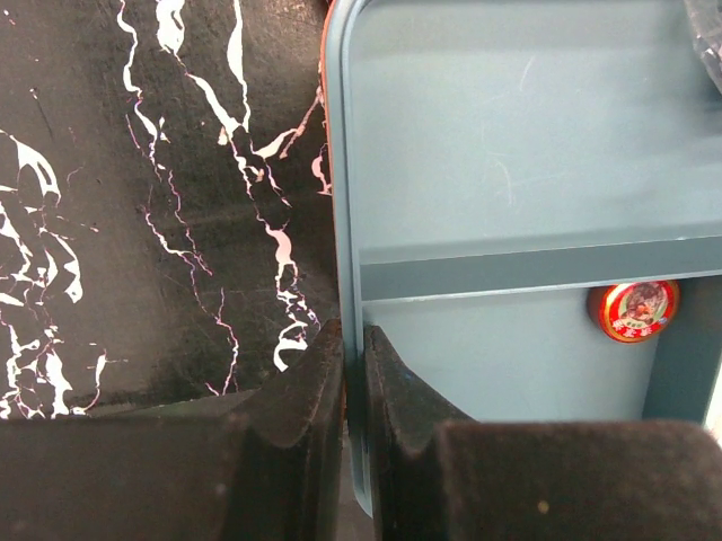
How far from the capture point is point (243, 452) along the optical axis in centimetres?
3.4

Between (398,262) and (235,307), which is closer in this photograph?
(398,262)

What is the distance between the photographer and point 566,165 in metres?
0.143

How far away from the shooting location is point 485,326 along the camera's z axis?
0.560 ft

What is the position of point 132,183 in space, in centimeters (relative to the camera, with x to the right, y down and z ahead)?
(-10.6, -4.1, 22.6)

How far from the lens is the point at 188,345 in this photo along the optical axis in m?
0.259

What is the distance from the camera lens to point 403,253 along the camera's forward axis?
0.152 m

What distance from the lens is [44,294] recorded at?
0.790 feet

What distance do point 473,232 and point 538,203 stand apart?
0.070ft

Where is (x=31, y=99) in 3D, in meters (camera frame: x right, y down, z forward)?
(-0.143, -0.074, 0.209)

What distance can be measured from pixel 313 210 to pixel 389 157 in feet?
0.342

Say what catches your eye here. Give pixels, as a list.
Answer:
- little red tin (633, 310)

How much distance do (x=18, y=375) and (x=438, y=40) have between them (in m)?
0.265

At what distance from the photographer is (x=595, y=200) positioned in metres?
0.148

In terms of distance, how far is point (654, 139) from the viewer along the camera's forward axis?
0.468ft

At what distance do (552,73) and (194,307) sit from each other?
196mm

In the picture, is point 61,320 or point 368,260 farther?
point 61,320

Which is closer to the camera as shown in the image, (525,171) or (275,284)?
(525,171)
